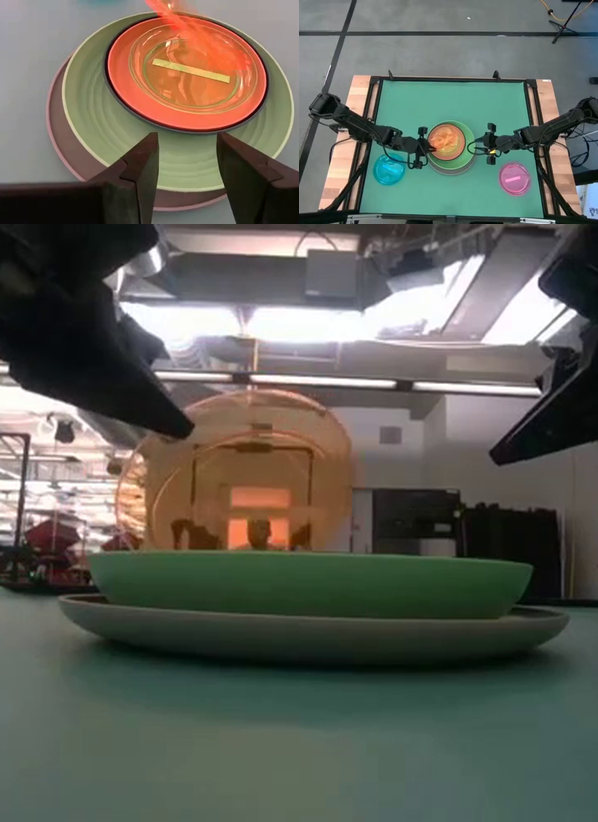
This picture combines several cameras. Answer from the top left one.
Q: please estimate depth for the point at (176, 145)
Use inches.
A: 8.5 in from the camera.
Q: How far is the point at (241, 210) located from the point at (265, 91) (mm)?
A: Best guess: 175 mm.
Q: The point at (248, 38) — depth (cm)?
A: Its depth is about 27.2 cm.
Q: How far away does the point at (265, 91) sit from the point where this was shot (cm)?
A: Depth: 21.1 cm.
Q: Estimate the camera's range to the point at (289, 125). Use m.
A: It's 0.190 m away.
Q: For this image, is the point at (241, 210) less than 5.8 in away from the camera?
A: Yes.
